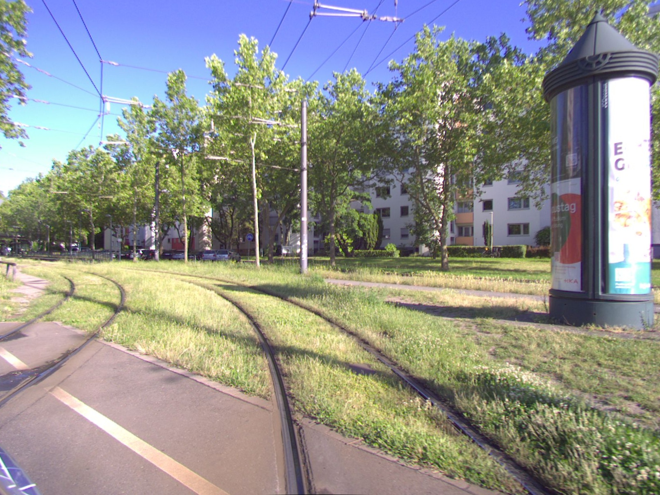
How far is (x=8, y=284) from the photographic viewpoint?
45.7ft

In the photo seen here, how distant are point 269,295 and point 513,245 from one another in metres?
34.8

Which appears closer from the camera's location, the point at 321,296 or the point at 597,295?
the point at 597,295

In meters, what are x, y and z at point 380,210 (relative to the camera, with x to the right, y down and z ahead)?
(6.80, -4.75, 55.21)

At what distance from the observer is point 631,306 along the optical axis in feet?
21.5

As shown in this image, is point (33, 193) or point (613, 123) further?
point (33, 193)

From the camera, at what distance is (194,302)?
968cm

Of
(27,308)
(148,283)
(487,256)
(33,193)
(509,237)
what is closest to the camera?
(27,308)

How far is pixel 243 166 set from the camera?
121 ft

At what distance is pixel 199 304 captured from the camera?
9276 mm

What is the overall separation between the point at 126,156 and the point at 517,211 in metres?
39.2

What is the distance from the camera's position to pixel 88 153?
147 feet

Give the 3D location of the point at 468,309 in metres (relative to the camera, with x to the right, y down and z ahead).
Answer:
(2.80, 1.23, 8.39)

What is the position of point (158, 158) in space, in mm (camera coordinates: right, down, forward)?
(-15433, -7785, 36613)

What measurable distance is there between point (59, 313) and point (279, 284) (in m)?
6.38

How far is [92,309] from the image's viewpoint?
8931mm

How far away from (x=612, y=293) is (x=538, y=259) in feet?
91.0

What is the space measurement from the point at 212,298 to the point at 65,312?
3.09 m

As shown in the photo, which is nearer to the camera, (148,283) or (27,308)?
(27,308)

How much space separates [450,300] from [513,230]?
4328 centimetres

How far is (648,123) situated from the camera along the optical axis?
22.2 ft

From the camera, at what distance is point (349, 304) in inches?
349

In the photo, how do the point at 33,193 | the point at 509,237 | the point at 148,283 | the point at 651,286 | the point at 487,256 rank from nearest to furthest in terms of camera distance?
the point at 651,286 < the point at 148,283 < the point at 487,256 < the point at 509,237 < the point at 33,193
